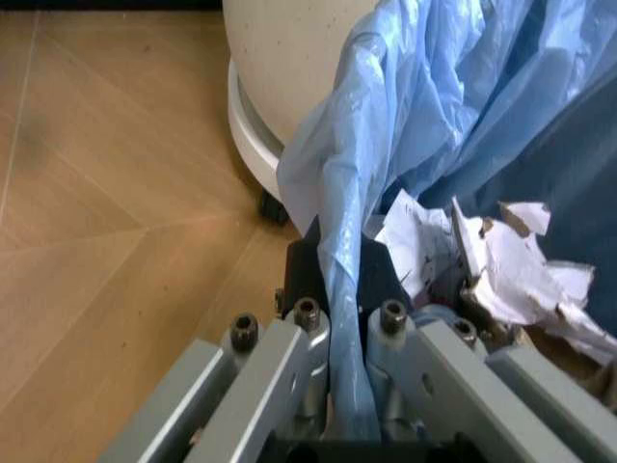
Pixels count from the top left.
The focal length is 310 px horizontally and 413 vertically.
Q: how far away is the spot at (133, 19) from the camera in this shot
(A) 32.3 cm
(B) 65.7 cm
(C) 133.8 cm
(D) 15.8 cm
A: B
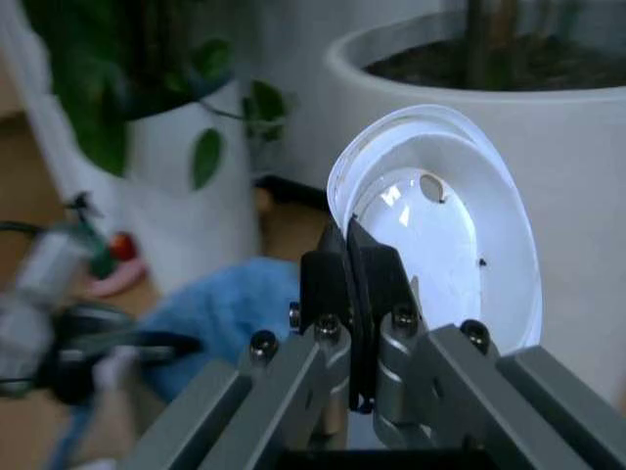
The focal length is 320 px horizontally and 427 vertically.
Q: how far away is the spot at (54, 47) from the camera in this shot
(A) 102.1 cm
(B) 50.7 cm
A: B
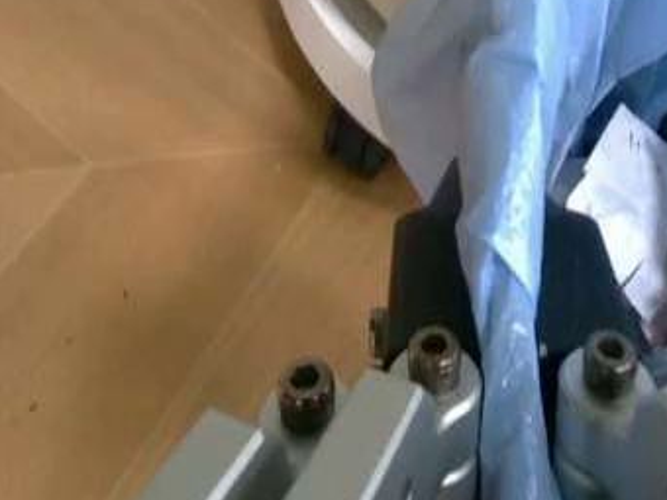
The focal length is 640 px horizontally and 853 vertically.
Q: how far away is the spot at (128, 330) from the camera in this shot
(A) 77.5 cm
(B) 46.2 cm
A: B
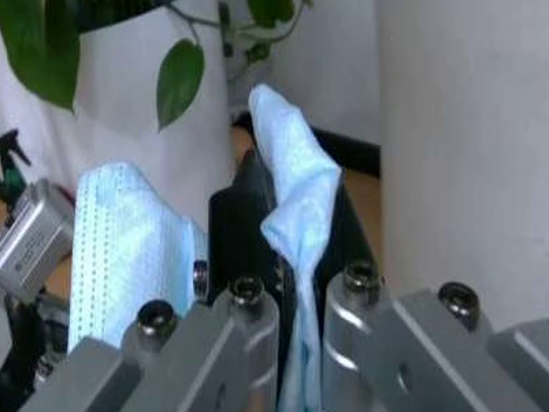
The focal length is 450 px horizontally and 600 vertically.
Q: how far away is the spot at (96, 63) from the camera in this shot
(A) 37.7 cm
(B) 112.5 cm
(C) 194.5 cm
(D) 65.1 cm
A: D
